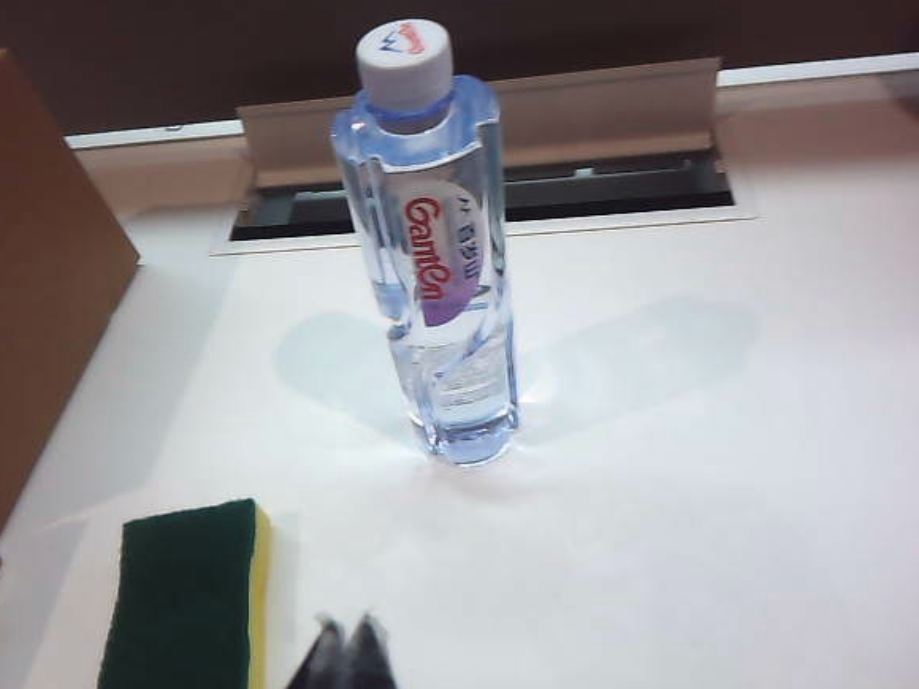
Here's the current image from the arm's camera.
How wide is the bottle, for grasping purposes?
58 millimeters.
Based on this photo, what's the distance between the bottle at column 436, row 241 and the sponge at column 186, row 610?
214 millimeters.
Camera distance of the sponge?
343 millimeters.
